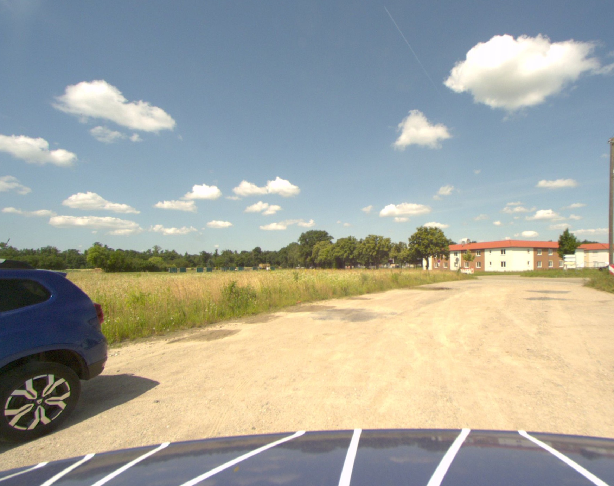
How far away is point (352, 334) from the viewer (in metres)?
7.74

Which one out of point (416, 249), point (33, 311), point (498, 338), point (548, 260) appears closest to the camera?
point (33, 311)

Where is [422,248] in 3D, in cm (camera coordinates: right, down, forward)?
(2256, 92, 5917)

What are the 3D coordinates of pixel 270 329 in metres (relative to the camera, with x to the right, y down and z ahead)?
(-0.90, 2.36, 8.82)

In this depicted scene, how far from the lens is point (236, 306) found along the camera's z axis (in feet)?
37.7

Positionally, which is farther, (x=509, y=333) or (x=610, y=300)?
(x=610, y=300)

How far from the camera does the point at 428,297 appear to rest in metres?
15.8

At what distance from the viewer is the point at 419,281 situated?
25446 mm

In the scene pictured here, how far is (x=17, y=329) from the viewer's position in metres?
3.37

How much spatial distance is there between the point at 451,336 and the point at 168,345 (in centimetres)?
653

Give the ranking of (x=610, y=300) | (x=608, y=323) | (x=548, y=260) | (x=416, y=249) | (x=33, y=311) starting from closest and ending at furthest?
(x=33, y=311), (x=608, y=323), (x=610, y=300), (x=416, y=249), (x=548, y=260)

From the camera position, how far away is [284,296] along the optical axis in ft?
44.7

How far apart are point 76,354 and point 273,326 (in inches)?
237

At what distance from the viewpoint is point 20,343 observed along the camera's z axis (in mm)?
3299

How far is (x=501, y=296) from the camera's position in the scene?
14180 mm

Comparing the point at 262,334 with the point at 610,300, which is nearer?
the point at 262,334

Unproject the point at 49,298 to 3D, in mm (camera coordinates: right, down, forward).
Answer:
(-2556, 584, 3703)

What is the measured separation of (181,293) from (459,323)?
900cm

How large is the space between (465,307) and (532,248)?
6997 centimetres

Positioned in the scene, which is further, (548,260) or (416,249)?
(548,260)

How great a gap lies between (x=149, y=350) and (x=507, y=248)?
244 feet

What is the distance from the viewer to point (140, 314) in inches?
346

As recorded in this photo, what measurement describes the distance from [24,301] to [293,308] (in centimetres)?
970
